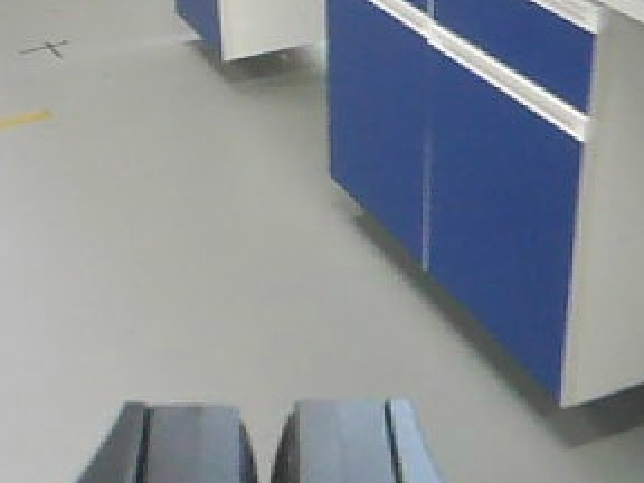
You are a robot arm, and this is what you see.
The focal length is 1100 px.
Q1. Please tell me the depth of the spot at column 144, row 323 as seen from the camera. Use feet.
A1. 6.2

Q2. What's the length of the vector from the spot at column 419, row 238 to the spot at column 271, row 269? Use feet.
A2. 1.0

Q3. Tell me which of the spot at column 419, row 238 and the spot at column 497, row 184 sits nearer to the lens.
A3. spot at column 497, row 184

Q4. What depth does the camera see the spot at column 356, row 45 at? Use feet.
A4. 6.2

Q5. From where this photo was taken, how far away is the spot at column 285, row 305? Use feet.
A5. 6.3

Q6. What distance is the spot at column 437, row 197 from the camera at? Use feet.
A6. 5.8

